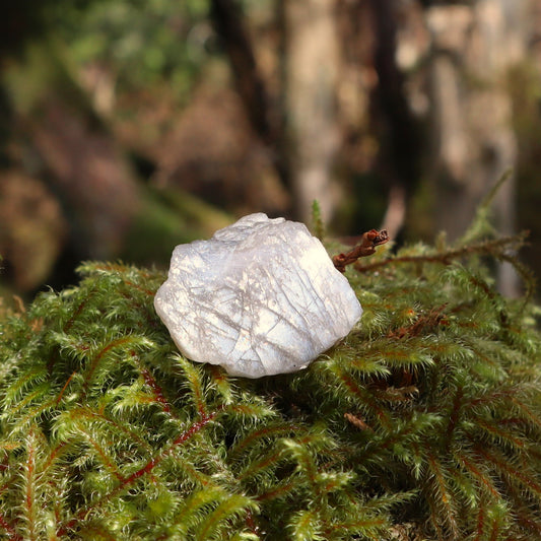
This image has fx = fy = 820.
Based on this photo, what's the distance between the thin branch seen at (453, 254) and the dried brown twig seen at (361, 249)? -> approximately 3.7 centimetres
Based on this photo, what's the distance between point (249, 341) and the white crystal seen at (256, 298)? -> approximately 0.7 centimetres
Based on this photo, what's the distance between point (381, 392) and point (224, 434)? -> approximately 2.6 centimetres
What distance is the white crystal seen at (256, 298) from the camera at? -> approximately 13.5 centimetres
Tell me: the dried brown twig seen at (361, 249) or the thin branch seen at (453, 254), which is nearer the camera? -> the dried brown twig
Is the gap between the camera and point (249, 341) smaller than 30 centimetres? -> yes
